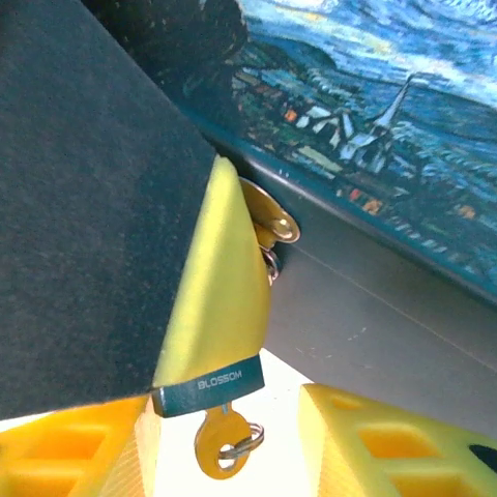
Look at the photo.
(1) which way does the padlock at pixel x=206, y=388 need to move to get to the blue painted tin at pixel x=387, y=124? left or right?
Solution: Right.
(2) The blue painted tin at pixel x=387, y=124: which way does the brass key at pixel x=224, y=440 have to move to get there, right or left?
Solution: Right.
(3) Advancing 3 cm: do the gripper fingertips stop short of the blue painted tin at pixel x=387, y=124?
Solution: Nope.
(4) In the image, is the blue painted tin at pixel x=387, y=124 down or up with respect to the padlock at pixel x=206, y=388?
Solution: Up.
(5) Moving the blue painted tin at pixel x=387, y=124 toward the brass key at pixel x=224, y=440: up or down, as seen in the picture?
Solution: Down.
